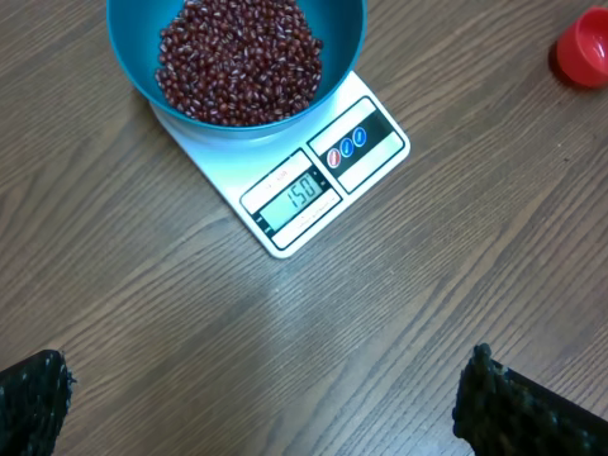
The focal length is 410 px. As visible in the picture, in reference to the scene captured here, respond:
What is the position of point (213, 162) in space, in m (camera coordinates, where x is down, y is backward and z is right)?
(-0.052, -0.327, -0.073)

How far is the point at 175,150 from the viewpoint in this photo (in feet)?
1.140

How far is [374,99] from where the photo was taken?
0.354 metres

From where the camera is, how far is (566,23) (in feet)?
1.350

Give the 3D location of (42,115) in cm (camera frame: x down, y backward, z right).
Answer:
(-9.7, -33.8, -22.7)

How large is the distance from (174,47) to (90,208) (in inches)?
5.82

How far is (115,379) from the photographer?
315 mm

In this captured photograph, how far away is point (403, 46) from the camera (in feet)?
1.272

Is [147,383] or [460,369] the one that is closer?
[147,383]

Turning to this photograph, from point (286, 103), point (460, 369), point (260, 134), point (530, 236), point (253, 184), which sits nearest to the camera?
point (260, 134)

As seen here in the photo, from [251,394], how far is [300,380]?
0.041 m

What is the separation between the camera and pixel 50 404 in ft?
0.275

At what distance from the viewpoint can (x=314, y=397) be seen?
33.3 centimetres

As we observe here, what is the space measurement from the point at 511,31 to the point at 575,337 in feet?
0.934

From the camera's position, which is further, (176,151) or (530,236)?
(530,236)

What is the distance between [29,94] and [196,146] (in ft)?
0.533

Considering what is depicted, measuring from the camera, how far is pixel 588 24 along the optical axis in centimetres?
39.0
